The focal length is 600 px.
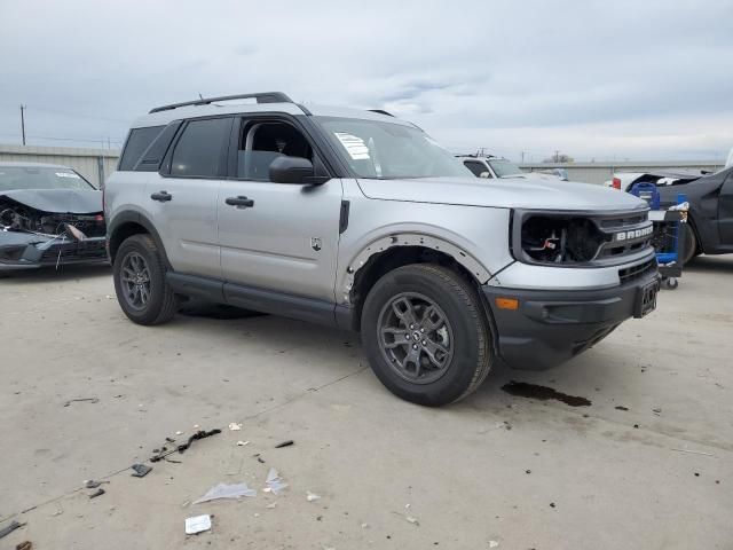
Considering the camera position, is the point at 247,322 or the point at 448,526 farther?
the point at 247,322

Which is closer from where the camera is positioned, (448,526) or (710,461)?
(448,526)

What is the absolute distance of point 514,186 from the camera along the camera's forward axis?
3574mm

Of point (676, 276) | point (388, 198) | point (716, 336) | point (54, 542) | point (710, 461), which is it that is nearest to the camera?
point (54, 542)

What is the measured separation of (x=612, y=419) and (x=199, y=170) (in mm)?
3574

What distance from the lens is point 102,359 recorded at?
467cm

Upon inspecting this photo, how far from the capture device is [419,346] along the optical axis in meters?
3.66

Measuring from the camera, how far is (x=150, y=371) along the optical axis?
4.38 meters

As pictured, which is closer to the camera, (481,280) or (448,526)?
(448,526)

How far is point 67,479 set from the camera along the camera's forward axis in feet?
9.39

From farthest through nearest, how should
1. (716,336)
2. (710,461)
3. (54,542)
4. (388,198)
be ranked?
(716,336), (388,198), (710,461), (54,542)

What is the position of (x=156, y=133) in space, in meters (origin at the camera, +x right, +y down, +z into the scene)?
(-1.93, -1.30, 5.50)

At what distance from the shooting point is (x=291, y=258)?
166 inches

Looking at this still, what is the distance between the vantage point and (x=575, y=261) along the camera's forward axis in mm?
3322

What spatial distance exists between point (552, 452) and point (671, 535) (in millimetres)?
770

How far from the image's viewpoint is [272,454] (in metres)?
3.11

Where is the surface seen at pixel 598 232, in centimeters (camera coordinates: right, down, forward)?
(128, -24, 331)

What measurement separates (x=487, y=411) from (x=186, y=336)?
9.44 ft

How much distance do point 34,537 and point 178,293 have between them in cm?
322

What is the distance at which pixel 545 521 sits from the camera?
2.53m

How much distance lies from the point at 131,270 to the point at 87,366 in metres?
1.42

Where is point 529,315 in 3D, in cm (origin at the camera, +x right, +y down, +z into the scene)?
(87, 22, 319)

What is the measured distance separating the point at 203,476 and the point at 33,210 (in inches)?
261
